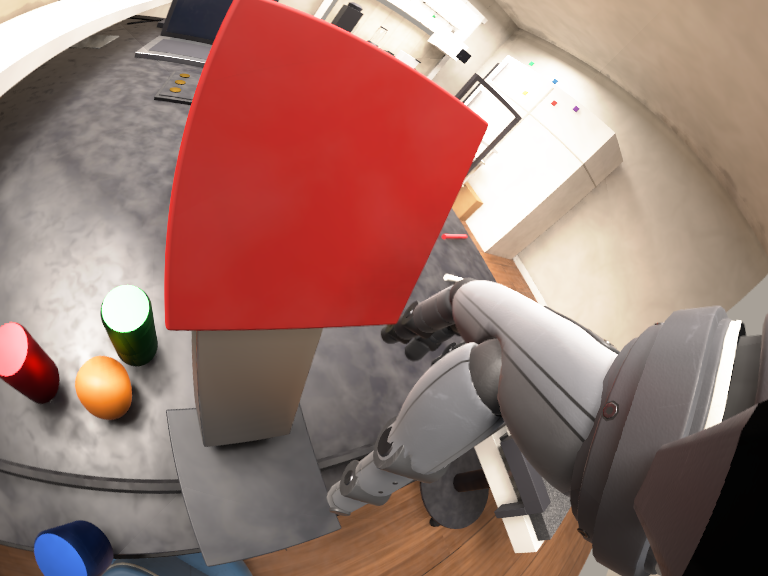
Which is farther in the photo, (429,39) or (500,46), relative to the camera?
(500,46)

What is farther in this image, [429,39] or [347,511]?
[429,39]

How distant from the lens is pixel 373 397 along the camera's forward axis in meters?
0.434

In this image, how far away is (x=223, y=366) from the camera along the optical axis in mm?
154

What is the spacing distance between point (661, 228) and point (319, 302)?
12.037 ft

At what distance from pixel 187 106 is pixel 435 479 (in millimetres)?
911

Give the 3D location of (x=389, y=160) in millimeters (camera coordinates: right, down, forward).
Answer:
(2, -45, 97)

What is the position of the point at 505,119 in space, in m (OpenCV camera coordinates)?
(1.419, -1.968, 2.847)

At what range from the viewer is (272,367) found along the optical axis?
6.98 inches

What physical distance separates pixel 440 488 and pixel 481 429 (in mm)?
1363

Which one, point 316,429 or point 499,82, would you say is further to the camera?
point 499,82

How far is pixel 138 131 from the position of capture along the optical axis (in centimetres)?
42.3

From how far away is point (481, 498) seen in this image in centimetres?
117.5

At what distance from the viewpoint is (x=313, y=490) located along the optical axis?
0.235 meters

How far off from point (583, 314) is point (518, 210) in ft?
4.727

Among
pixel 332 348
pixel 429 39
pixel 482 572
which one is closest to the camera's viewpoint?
pixel 332 348

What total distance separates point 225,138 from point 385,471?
0.404 ft

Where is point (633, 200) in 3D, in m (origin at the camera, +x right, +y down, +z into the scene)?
(2.796, -0.980, 2.359)

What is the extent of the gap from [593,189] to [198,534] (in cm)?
394.8

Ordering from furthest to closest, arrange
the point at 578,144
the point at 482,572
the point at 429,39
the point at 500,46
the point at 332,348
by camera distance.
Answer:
the point at 500,46, the point at 429,39, the point at 578,144, the point at 482,572, the point at 332,348

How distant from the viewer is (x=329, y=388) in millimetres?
401

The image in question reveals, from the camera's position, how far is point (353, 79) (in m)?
0.073

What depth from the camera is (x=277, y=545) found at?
181 millimetres
